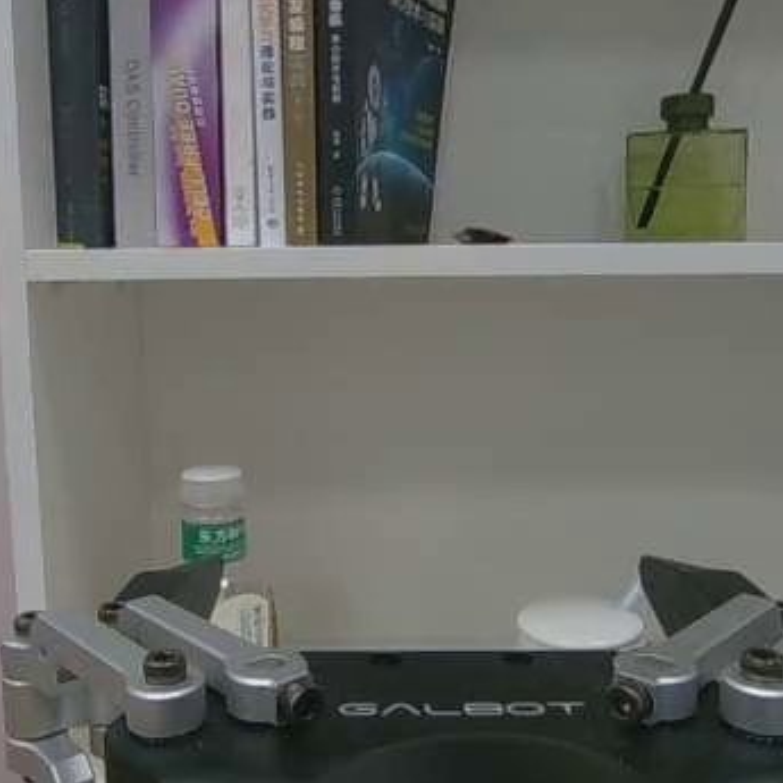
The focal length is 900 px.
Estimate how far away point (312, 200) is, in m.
0.563
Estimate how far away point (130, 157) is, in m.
0.585
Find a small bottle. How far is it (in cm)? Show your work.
Pixel: (697, 203)
Edge pixels: (626, 165), (744, 168)
Span in the image = sqrt((744 - 626)**2 + (168 - 165)**2) = 118 px
Real span ~ 8.7 cm
Depth = focal length * real span / span in the image = 900 * 8.7 / 118 = 66.4 cm
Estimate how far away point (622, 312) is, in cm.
76.4
